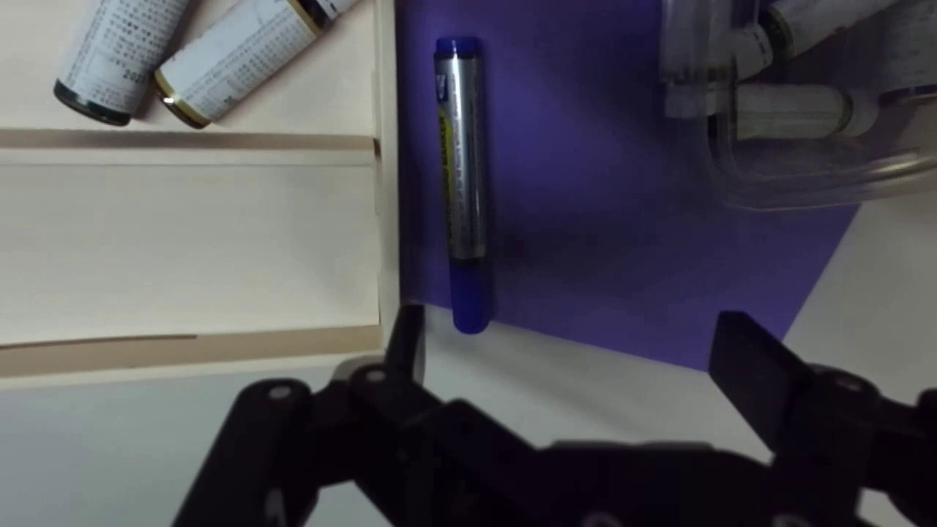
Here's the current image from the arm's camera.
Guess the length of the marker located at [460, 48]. 128 mm
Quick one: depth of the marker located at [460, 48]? 207 mm
